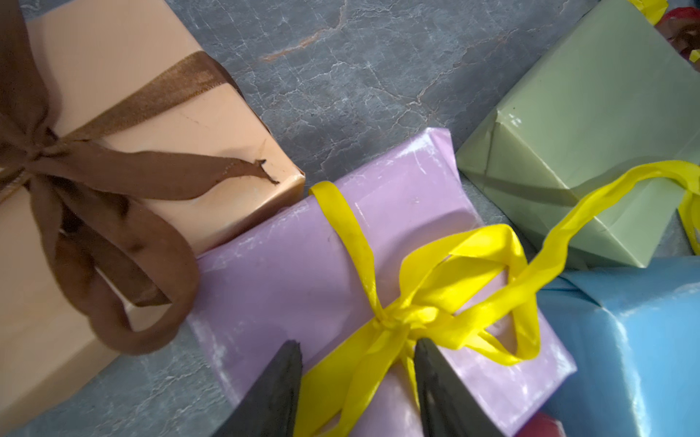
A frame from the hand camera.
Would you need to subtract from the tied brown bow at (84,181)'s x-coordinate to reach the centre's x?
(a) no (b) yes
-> a
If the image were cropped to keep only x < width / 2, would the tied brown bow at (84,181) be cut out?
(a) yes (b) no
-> b
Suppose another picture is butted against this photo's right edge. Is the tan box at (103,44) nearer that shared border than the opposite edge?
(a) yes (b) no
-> b
